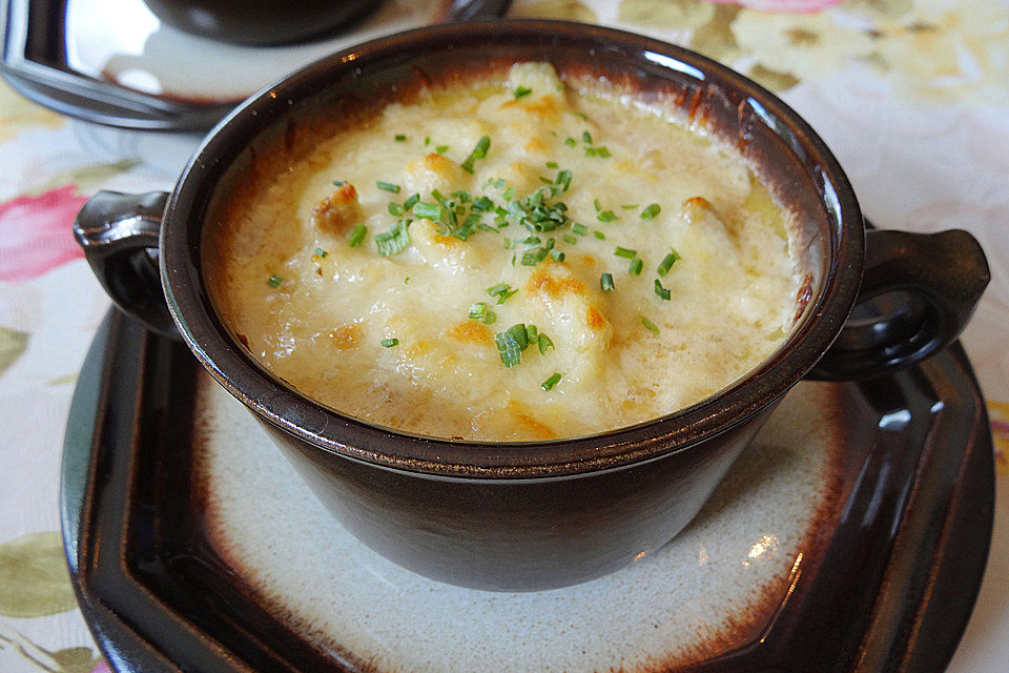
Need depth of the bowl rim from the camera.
16.5 centimeters.

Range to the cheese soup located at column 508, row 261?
21.6 centimeters.

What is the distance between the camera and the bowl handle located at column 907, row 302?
20.8 centimeters.

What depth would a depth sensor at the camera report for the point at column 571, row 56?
24.7 centimeters.

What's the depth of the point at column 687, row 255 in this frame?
21.5 centimeters.

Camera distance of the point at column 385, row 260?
21.6 centimeters.

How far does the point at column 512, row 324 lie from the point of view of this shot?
20.4 centimeters.

